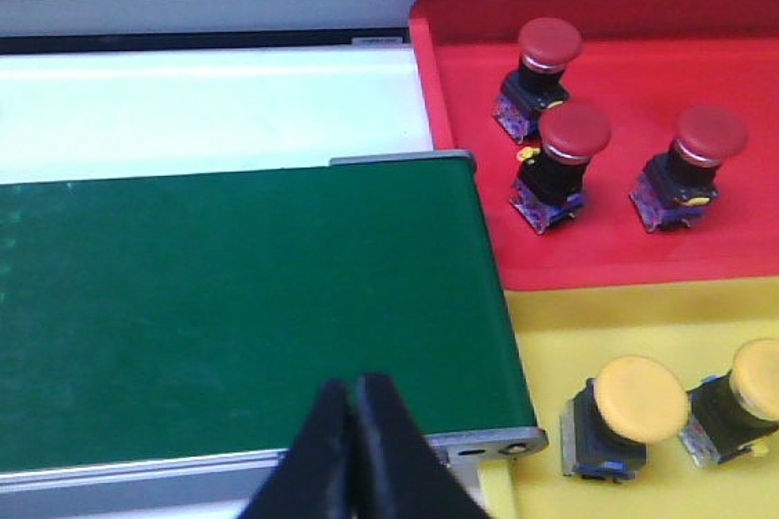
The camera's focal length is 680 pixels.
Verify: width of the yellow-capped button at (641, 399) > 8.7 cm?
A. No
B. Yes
A. No
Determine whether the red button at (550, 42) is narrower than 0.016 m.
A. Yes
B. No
B. No
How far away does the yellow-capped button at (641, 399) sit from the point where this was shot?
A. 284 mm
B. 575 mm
A. 284 mm
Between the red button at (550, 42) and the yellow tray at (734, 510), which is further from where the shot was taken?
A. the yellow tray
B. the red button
B. the red button
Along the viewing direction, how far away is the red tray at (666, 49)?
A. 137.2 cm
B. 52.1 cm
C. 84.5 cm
B. 52.1 cm
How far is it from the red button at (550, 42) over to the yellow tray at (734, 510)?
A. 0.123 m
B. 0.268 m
B. 0.268 m
